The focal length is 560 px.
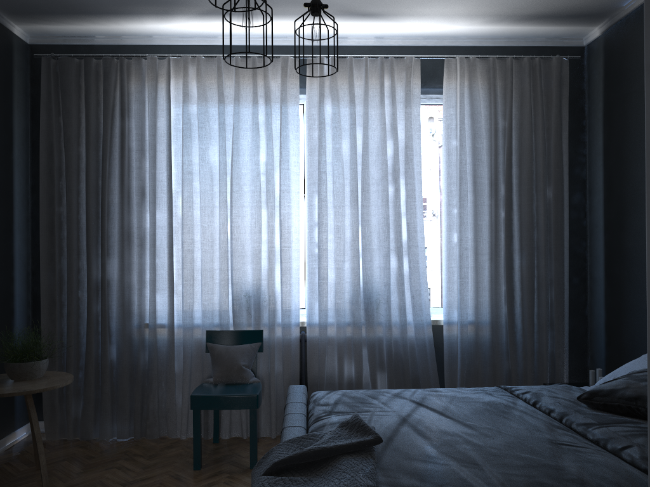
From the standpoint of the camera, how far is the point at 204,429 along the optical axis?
4.05m

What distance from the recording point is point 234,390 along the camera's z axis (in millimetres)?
3564

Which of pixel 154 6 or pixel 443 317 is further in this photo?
pixel 443 317

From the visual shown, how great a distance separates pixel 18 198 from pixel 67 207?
0.39m

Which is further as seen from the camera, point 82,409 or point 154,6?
point 82,409

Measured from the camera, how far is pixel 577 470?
1.86m

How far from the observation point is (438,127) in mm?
4579

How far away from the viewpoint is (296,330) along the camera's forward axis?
4.12 meters

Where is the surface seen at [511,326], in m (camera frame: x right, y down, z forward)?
(1.37, 0.54, 4.12)

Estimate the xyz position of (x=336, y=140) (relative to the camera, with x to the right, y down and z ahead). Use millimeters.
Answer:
(81, -814, 4083)

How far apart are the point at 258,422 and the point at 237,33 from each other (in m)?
2.88

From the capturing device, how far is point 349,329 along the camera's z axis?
13.5ft

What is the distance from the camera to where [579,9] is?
152 inches

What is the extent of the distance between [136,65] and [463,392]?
3.17 metres

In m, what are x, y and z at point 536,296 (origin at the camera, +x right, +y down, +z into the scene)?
(1.56, 0.33, 4.16)

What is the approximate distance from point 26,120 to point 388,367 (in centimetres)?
326

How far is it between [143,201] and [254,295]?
107 cm

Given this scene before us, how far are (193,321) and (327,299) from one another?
0.98 m

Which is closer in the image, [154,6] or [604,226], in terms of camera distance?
[154,6]

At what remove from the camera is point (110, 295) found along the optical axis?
13.5 ft

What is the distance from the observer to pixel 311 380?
4117 mm
